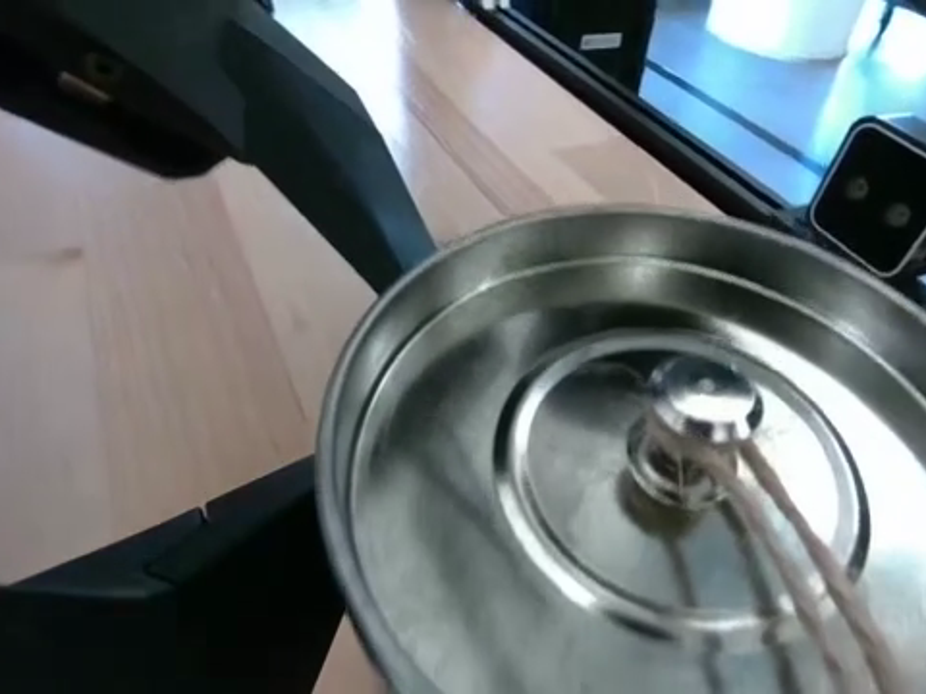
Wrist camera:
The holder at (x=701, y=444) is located 3.6 centimeters from the end effector's fingertips.
